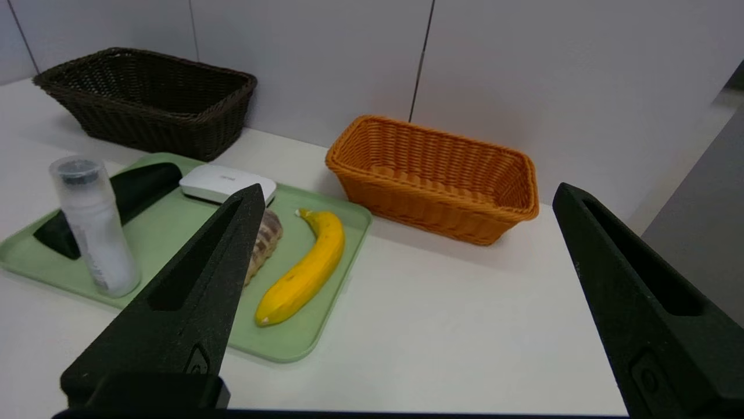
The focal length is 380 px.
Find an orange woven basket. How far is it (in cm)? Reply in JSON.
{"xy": [445, 182], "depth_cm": 64.1}
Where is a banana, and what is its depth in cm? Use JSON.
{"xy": [295, 288], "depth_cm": 39.5}
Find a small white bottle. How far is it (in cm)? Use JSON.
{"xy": [78, 170], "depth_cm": 31.5}
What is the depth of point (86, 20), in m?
0.686
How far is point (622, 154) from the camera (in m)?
0.583
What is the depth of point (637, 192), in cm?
61.2
